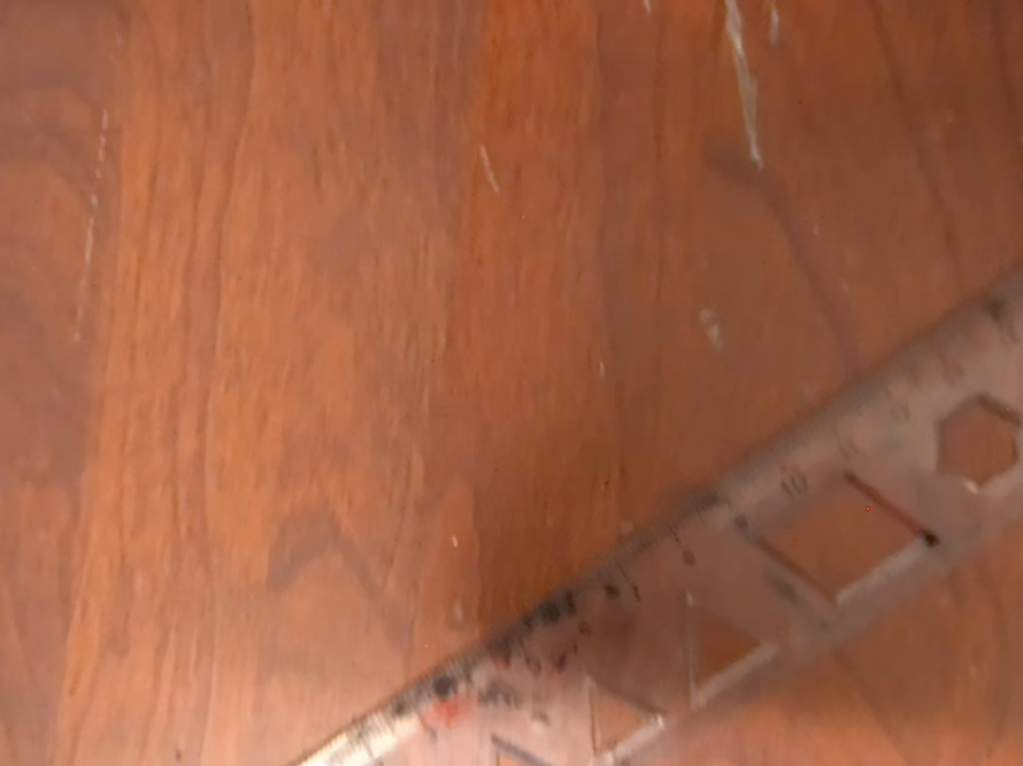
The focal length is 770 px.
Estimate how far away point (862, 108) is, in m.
0.123
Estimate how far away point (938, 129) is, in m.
0.123
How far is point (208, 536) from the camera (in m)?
0.127
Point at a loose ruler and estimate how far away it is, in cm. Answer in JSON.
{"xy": [646, 608], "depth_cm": 12.6}
